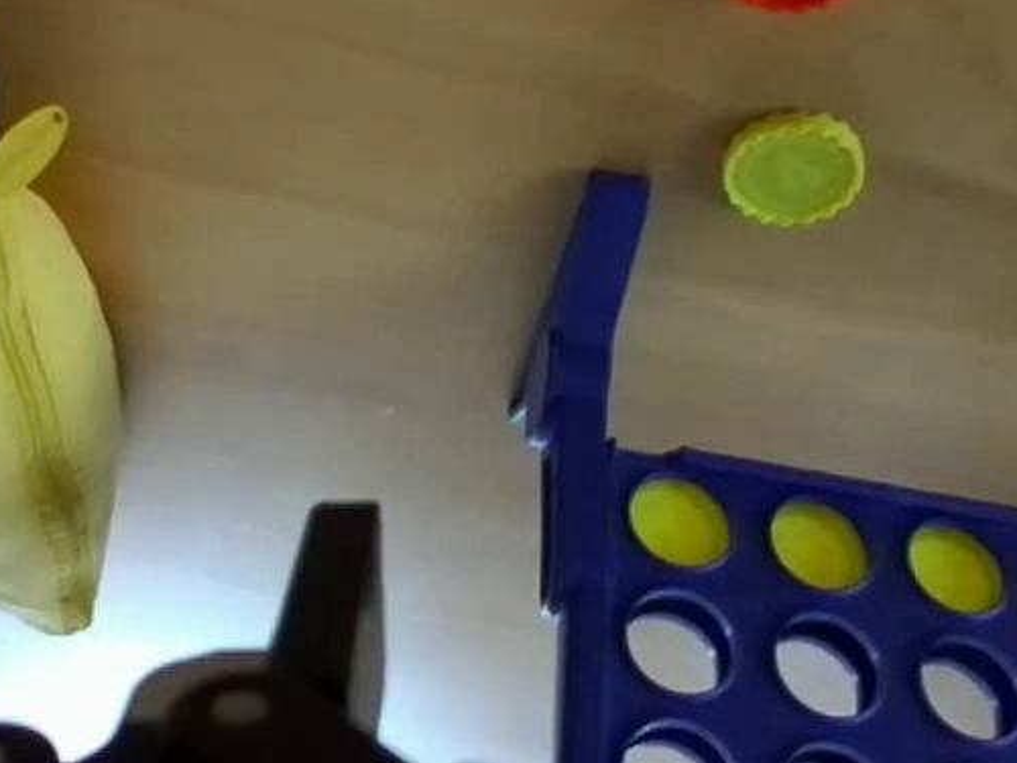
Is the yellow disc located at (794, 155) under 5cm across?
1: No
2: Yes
2: Yes
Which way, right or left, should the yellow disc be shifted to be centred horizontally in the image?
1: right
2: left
2: left
